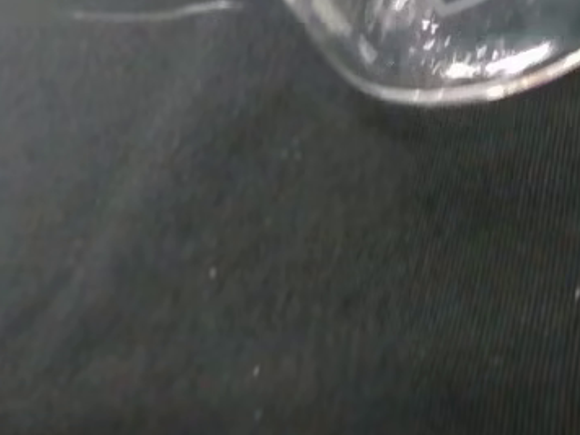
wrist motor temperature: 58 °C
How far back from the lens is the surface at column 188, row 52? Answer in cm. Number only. 19.7
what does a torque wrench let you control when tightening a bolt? how much torque is applied
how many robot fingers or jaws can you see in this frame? none visible
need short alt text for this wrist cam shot Blurry close-up of a dark surface with a clear, shiny rounded edge at the top
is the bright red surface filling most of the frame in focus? The surface filling most of the frame is dark grey or black, not bright red, and it looks blurry.
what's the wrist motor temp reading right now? The wrist motor is reading 58 °C.
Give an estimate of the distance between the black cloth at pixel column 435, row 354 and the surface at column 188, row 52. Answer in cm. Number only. 10.0
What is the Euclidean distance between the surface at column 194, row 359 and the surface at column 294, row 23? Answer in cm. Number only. 7.0
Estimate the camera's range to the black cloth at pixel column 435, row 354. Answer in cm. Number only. 11.9
